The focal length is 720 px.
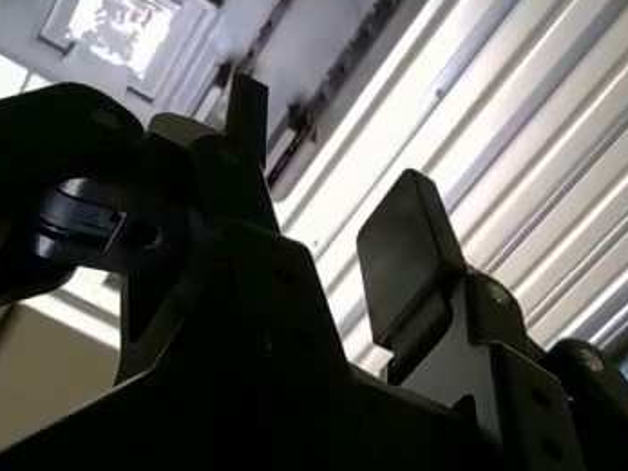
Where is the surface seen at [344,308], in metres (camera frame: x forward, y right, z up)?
(0.387, 0.016, -0.039)

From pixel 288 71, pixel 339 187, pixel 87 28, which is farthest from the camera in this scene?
pixel 339 187

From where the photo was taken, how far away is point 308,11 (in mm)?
295

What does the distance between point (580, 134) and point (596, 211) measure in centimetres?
4.4

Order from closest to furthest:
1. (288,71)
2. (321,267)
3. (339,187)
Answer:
(288,71), (339,187), (321,267)

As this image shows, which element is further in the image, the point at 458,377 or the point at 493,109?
the point at 493,109

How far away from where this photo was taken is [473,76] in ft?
1.042

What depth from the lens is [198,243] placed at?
9.8 cm

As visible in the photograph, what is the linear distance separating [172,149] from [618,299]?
0.326 meters

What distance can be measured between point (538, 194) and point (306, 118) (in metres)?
0.122

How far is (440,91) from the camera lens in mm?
321

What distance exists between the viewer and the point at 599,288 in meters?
0.378

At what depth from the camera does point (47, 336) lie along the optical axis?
16.18 inches

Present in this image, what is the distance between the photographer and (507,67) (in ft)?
1.035

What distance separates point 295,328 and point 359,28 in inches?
9.38

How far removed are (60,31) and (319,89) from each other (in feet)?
0.370

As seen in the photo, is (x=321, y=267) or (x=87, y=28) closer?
(x=87, y=28)

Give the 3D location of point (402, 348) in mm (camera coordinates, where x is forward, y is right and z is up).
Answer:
(128, 16, -20)

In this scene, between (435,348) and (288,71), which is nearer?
(435,348)

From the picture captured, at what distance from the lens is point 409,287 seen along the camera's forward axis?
13.4 centimetres

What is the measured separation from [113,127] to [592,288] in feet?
1.072

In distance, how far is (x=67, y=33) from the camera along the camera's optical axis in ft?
0.956

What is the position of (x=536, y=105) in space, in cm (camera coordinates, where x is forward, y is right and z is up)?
(32.5, 10.1, 5.9)
